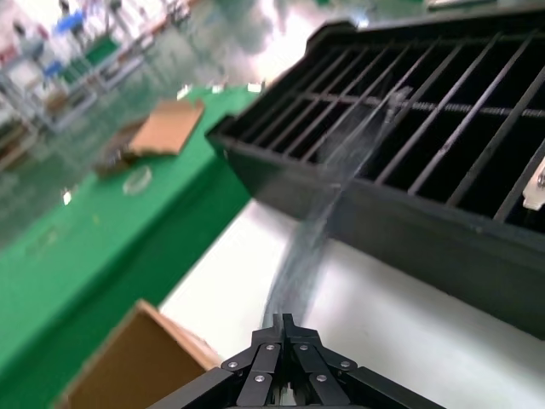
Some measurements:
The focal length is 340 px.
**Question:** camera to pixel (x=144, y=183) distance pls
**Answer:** 0.944 m.

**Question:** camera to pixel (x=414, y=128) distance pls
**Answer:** 0.412 m.

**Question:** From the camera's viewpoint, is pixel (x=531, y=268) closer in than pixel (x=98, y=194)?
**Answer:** Yes.

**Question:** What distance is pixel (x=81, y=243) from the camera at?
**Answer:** 0.890 m.

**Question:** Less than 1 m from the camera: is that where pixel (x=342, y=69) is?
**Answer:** Yes.

